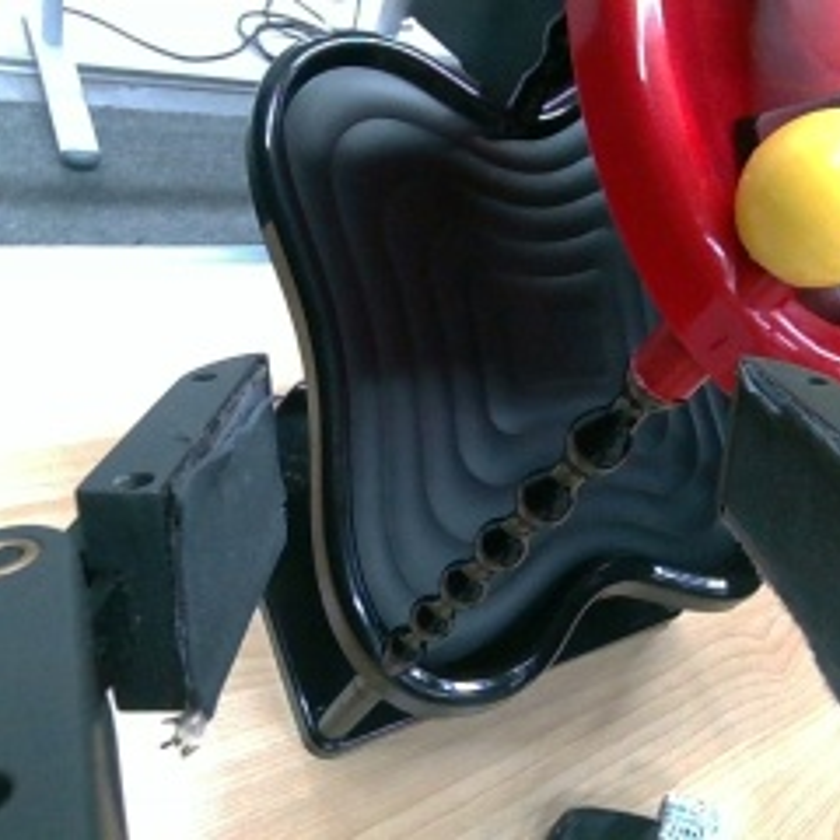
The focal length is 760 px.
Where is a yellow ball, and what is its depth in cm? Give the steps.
Position in the image: (827, 204)
Edge pixels: (831, 110), (831, 285)
Size in the image = 285 - 110 = 175 px
Physical size ≈ 3.0 cm
Depth = focal length · physical size / size in the image = 760 · 3.0 / 175 = 13.0 cm
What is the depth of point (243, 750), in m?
0.357
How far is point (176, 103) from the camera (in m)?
1.649
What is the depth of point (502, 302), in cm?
37.7
